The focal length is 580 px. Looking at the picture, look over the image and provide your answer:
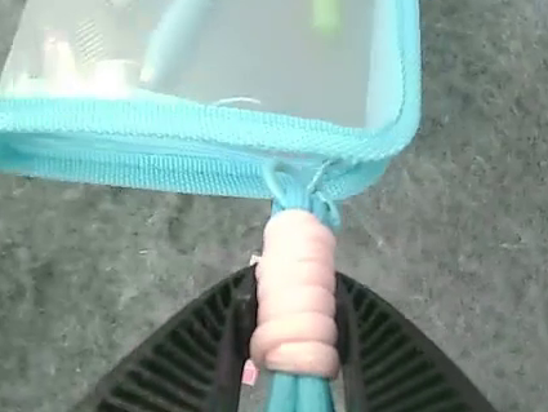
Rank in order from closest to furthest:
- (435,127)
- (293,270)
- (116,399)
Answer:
(116,399)
(293,270)
(435,127)

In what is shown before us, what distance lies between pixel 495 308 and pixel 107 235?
19.5cm

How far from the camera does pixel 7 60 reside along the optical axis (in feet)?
0.965

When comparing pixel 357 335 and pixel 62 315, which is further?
pixel 62 315

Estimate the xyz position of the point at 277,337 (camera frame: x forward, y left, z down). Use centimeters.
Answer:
(11.7, -0.1, 2.6)

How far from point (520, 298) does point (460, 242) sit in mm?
42

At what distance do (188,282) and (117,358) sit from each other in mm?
50

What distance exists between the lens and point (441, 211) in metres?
0.286

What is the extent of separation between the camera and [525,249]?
285 mm

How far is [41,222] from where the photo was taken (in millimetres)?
292

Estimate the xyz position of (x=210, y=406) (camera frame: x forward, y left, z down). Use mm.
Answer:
(94, 10, 31)

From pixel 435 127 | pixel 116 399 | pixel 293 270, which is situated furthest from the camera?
pixel 435 127

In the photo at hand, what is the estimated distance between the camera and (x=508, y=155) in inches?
11.23

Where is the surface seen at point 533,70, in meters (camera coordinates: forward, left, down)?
(0.288, -0.133, -0.070)

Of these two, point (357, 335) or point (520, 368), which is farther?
point (520, 368)

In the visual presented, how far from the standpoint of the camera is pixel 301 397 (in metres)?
0.113

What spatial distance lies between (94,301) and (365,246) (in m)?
0.134

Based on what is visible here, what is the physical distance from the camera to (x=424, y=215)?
11.29 inches

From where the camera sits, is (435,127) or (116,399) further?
(435,127)

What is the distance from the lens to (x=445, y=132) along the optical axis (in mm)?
286

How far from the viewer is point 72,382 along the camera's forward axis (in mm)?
294

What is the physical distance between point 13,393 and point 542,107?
11.68 inches

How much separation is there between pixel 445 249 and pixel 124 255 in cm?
15.8
